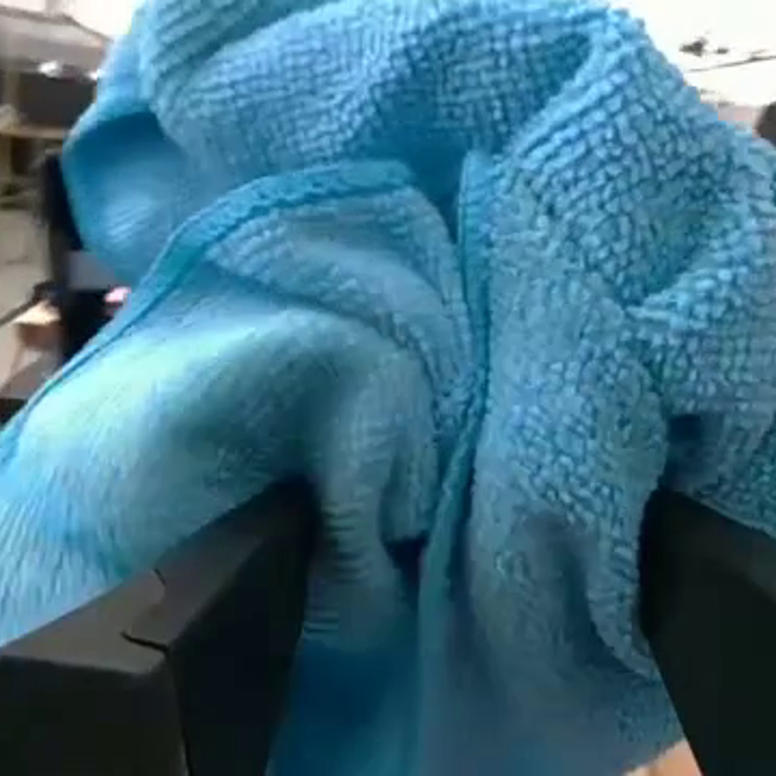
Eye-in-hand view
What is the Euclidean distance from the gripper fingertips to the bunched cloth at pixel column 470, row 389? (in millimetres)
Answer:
My estimate: 26 mm.
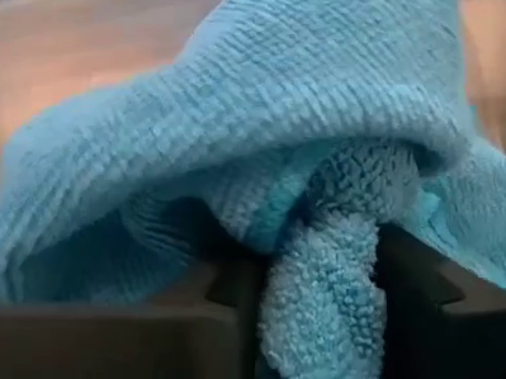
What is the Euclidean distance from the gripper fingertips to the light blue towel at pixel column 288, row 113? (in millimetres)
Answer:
My estimate: 44 mm.
